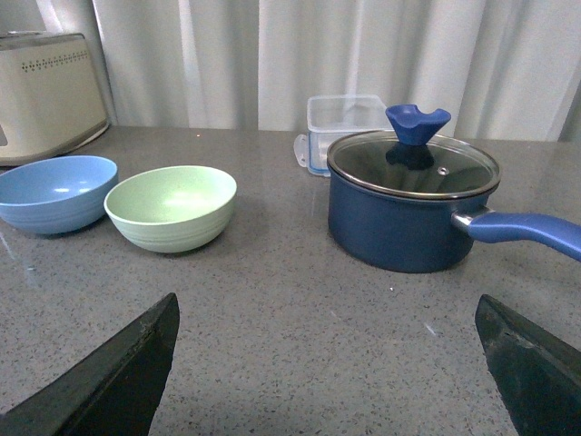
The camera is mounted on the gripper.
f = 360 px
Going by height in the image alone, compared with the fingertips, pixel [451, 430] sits lower.
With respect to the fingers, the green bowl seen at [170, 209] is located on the left.
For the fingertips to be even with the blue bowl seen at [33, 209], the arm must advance 24.6 centimeters.
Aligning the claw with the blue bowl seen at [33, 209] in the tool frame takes 27.2 centimeters to the left and 10.2 centimeters down.
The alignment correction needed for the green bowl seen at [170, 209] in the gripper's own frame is 15.6 centimeters to the left and 13.7 centimeters down.
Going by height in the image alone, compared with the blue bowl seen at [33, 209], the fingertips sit lower.
